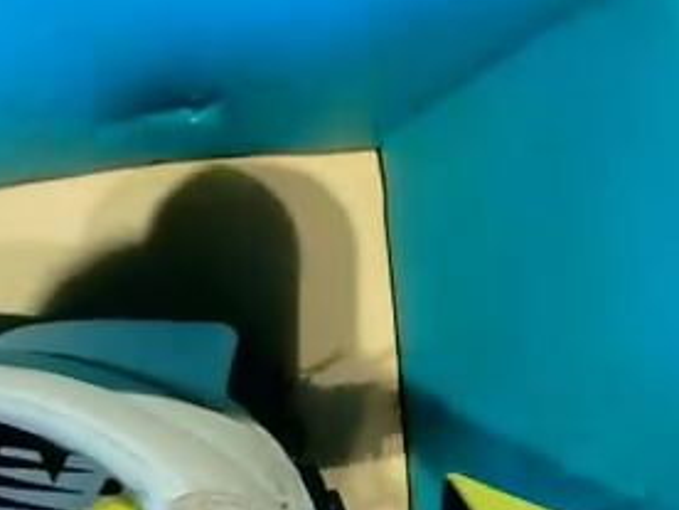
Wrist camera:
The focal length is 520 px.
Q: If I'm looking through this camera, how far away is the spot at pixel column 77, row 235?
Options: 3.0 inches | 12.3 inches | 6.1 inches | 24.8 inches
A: 6.1 inches
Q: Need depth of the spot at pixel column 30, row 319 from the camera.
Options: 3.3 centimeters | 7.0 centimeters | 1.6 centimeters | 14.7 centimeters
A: 14.7 centimeters
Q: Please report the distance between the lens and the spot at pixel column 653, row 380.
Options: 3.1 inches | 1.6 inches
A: 3.1 inches
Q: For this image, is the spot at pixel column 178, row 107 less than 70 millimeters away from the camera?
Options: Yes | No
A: No
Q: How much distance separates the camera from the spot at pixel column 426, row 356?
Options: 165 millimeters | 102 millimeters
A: 165 millimeters
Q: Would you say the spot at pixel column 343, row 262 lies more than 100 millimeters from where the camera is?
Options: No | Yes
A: Yes
